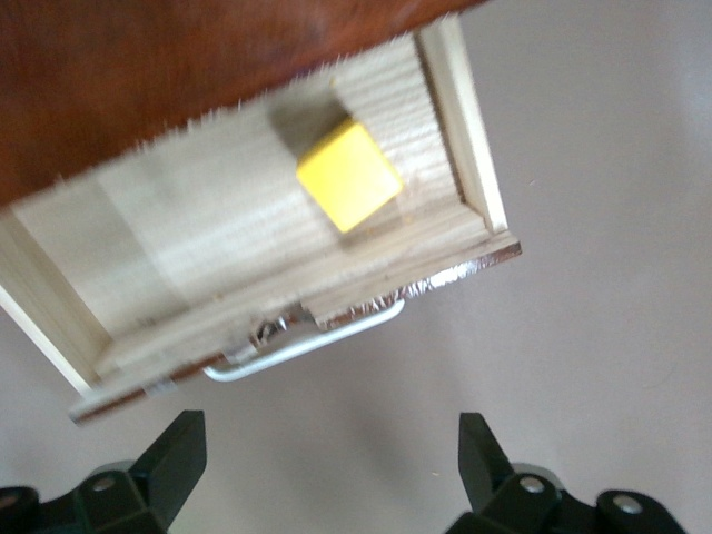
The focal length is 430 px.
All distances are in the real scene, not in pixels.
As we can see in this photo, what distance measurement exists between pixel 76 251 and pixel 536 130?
41.9 cm

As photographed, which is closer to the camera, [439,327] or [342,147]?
[342,147]

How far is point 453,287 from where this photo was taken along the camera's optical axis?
486 mm

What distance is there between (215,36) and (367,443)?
50.0cm

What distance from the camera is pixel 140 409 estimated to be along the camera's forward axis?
51.2 cm

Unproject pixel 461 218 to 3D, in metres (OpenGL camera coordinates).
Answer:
(0.072, 0.038, -0.306)

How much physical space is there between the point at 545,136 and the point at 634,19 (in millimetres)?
124

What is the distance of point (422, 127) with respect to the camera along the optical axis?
0.30 meters

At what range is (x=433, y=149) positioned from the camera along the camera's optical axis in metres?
0.31

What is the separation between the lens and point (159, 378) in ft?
0.94

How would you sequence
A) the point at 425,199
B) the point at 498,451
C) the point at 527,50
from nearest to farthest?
1. the point at 498,451
2. the point at 425,199
3. the point at 527,50

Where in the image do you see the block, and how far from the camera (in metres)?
(348, 176), 0.260 metres

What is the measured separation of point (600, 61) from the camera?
0.41m

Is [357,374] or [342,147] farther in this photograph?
[357,374]

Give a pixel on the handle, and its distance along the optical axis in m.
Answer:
[306,345], 0.327 m

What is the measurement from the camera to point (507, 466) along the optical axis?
11.7 centimetres

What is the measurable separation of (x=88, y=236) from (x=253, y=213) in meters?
0.12

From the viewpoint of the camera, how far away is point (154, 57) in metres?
0.19

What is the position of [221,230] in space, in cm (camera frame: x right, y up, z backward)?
(-10.1, 3.0, -31.6)

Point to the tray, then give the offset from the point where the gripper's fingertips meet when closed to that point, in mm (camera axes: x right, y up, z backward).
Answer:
(167, 234), offset (-130, 90, -149)
